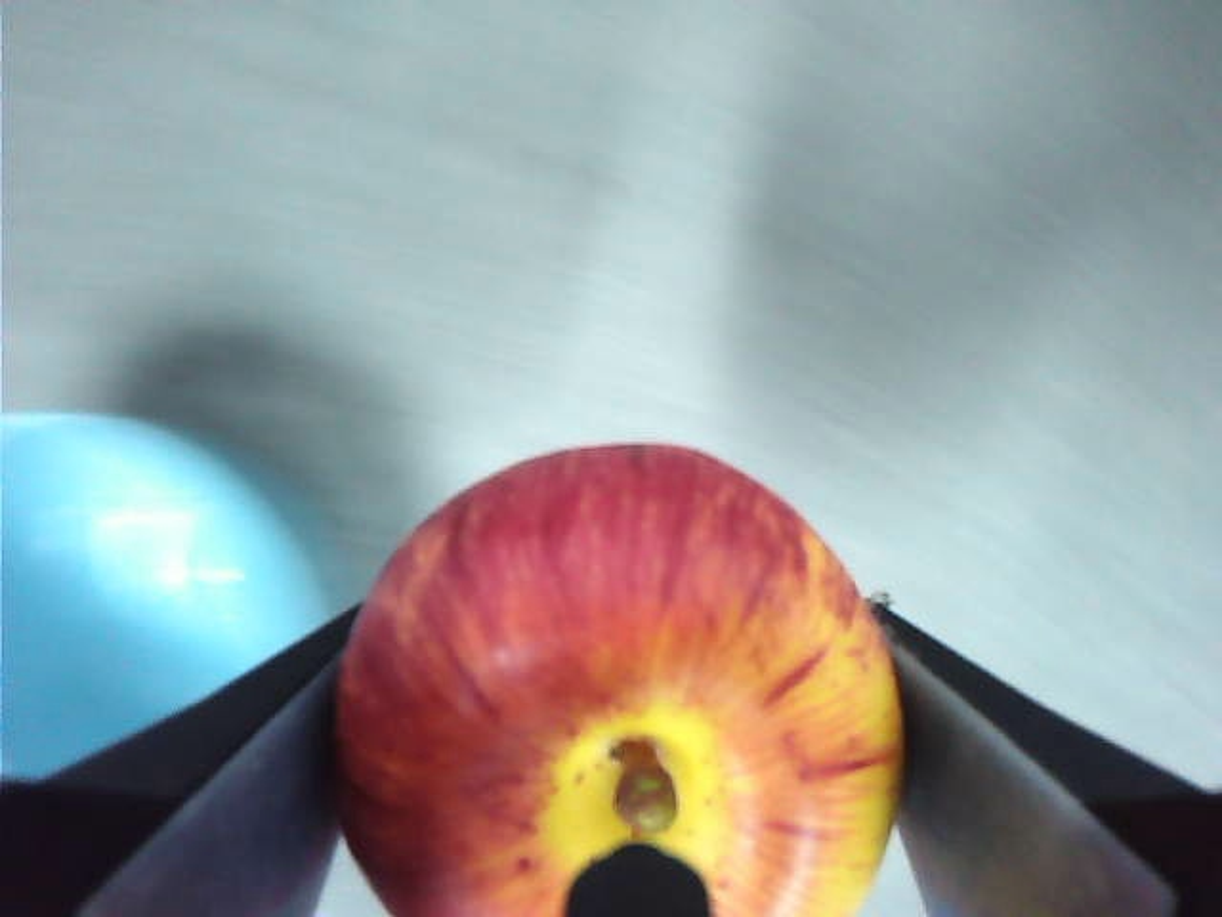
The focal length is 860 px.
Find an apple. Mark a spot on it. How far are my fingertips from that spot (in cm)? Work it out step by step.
Where the fingertips would meet: at (625, 621), depth: about 13.4 cm
Apple: at (613, 650), depth: about 8.8 cm
Forward = object depth - fingertip depth = 8.8 - 13.4 = -4.6 cm
Right of the fingertips: about -0.1 cm
Down from the fingertips: about -0.6 cm
Straight-line distance = sqrt(forward^2 + right^2 + down^2) = sqrt((-4.6)^2 + (-0.1)^2 + (-0.6)^2) = 4.6 cm
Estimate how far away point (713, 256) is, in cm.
23.4
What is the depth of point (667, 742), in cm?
8.8
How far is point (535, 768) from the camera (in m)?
0.087
